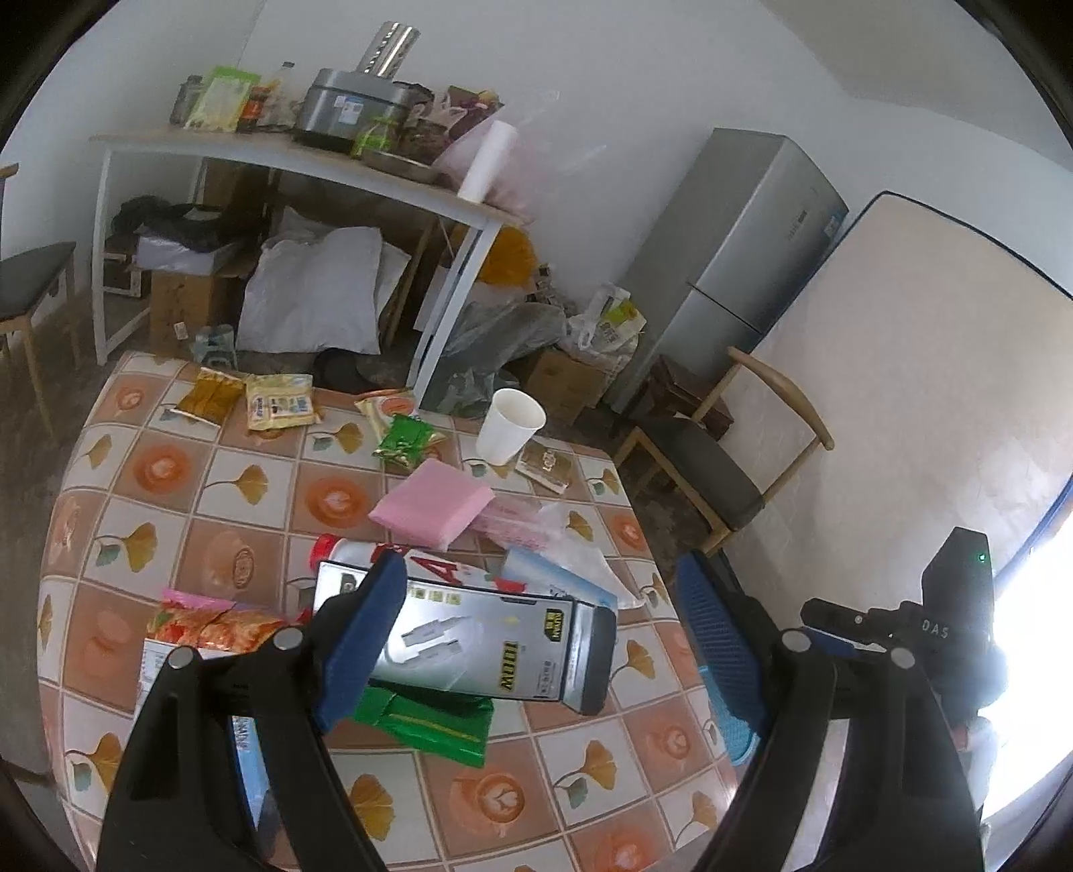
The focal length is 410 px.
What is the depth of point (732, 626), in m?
0.078
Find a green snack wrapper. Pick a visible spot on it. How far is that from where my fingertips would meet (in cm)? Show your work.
Where the fingertips would meet: at (535, 556), depth ≈ 13.1 cm
Green snack wrapper: at (404, 446), depth ≈ 43.2 cm
Ahead = object depth - fingertip depth = 43.2 - 13.1 = 30.1 cm
Right of the fingertips ≈ -14.3 cm
Down from the fingertips ≈ -3.8 cm
Straight-line distance = √(ahead² + right² + down²) = √(30.1² + (-14.3)² + (-3.8)²) = 33.5 cm
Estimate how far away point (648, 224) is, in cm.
188.9
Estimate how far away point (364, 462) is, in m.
0.426
